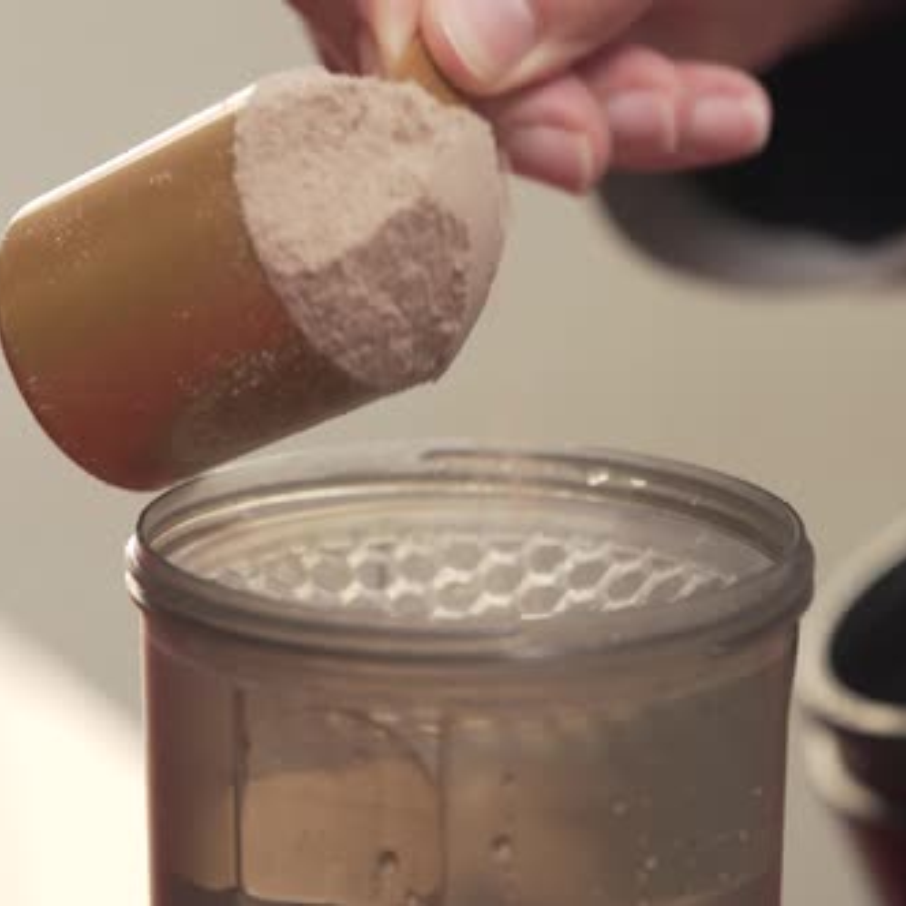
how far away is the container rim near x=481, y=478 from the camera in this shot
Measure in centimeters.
48.5 cm
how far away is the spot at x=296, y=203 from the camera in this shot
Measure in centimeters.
46.1 cm
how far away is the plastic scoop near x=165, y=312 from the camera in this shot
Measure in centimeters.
46.4 cm
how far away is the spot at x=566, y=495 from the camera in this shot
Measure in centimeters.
48.3 cm
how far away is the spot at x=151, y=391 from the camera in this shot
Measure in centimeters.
46.9 cm
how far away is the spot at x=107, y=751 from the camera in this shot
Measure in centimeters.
66.1 cm
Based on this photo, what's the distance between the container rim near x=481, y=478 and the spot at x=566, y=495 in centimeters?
1.2 cm
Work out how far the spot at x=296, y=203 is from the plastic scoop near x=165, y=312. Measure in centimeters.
2.3 cm
